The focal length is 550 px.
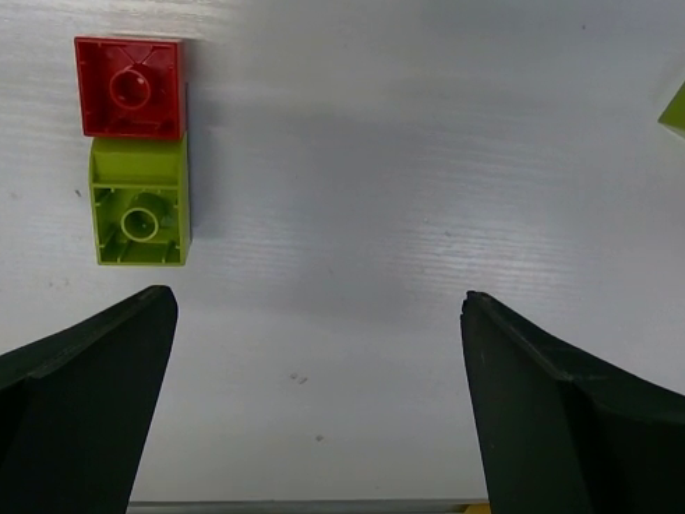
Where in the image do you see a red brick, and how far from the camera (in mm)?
(131, 84), 179 mm

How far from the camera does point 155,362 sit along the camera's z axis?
0.137m

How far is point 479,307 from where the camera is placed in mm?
128

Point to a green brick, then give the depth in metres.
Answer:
[140,200], 0.195 metres

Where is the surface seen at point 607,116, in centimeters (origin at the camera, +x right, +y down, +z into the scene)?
(11.4, -6.0, 23.5)

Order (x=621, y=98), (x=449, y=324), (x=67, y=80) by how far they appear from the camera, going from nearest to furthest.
(x=67, y=80), (x=621, y=98), (x=449, y=324)

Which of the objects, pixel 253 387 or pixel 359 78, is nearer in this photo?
pixel 359 78

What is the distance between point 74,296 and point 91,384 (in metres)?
0.154

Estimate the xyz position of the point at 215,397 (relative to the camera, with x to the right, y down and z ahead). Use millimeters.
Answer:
(-63, 69, 271)

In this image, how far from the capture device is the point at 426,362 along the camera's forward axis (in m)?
0.278

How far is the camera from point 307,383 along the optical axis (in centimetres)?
27.4

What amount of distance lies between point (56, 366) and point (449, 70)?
0.182 m

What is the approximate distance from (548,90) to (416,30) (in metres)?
0.062

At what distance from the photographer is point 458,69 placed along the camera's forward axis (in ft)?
0.714

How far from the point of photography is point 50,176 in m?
0.215

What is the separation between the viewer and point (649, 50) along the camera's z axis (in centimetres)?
22.4

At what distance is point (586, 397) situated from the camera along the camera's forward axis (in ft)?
0.252

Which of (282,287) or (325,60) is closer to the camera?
(325,60)

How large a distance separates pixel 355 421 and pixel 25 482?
0.220 meters
